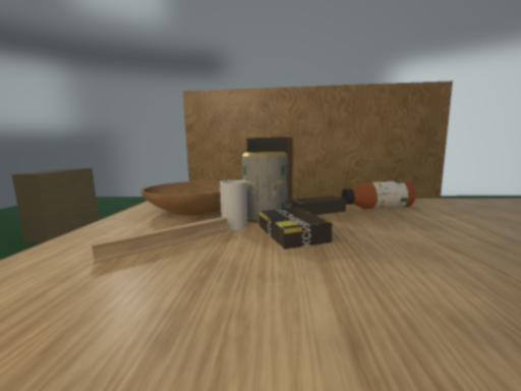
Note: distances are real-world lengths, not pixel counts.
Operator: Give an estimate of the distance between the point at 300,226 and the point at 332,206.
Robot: 178 millimetres.
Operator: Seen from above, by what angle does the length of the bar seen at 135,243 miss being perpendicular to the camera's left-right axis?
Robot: 52°.
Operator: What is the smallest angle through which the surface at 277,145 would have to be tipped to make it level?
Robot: 90°.
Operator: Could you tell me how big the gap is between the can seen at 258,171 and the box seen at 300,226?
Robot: 11 millimetres.
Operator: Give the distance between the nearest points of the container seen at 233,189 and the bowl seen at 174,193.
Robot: 31 millimetres.
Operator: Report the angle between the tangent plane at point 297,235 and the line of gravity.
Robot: 0°.
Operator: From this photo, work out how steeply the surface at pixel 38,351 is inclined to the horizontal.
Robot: 0°.
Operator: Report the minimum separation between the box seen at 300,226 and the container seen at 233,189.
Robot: 20 millimetres.
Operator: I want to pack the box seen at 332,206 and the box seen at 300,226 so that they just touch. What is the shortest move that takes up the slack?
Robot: 38 millimetres.
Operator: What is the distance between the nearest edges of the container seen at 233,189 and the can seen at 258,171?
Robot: 9 millimetres.
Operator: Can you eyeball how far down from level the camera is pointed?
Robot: 10°.
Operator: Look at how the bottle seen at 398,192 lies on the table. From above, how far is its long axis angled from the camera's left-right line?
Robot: 7°.
